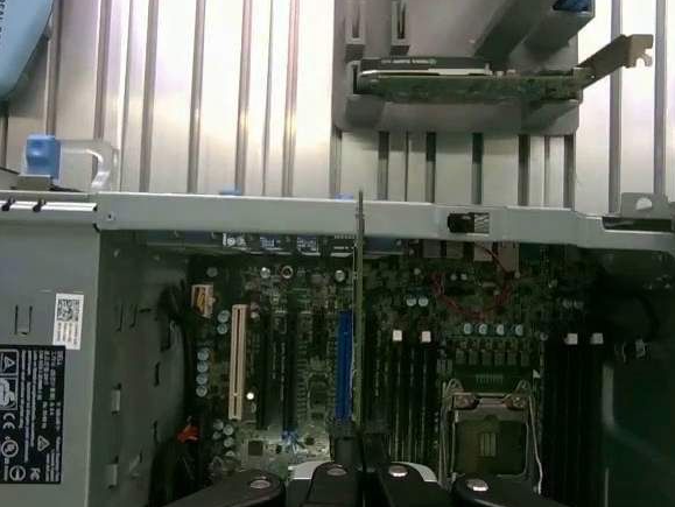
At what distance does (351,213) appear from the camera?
0.21 meters

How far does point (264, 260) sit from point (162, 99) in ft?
0.53

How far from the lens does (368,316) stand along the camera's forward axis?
36.1 centimetres

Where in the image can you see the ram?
(359, 316)

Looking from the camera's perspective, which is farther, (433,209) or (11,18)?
(11,18)

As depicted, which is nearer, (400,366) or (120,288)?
(120,288)

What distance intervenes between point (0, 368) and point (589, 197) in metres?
0.43

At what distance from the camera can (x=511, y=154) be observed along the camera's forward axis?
1.285 feet

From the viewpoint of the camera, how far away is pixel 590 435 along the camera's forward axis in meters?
0.36

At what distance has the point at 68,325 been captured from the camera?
0.694ft

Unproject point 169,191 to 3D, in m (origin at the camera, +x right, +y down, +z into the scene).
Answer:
(-0.139, -0.051, 0.379)

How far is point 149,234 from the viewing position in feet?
0.82

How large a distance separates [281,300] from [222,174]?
116 millimetres

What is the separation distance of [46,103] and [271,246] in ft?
0.84

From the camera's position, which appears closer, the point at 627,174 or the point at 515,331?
the point at 515,331

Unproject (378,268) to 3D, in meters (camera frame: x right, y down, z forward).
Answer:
(0.032, 0.012, 0.364)

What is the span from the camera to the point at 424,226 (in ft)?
0.70

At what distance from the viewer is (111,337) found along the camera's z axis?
22.9 cm
